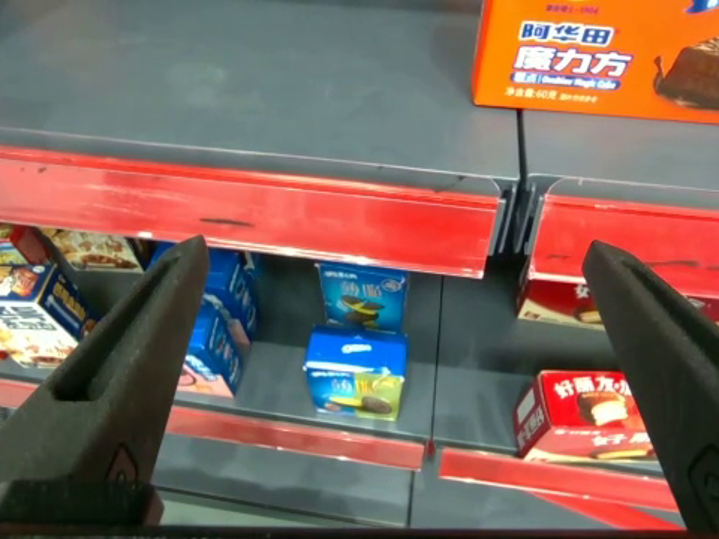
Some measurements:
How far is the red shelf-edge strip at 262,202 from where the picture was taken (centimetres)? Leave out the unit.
23.0
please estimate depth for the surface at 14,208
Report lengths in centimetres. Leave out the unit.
25.0
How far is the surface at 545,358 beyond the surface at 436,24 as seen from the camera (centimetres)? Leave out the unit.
29.9
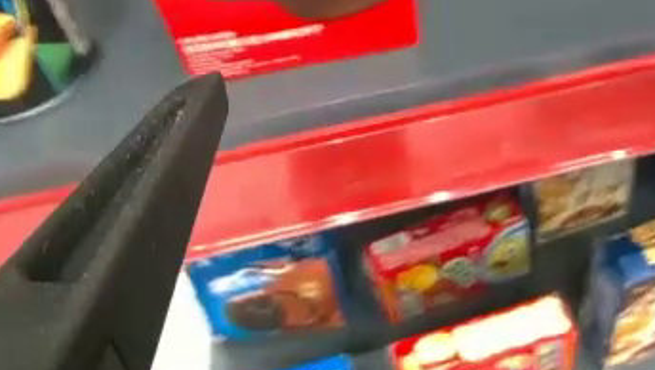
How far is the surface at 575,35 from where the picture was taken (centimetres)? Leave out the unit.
23.9
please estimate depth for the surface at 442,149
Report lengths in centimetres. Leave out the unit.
24.0
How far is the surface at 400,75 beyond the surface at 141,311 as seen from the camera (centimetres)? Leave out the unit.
15.0
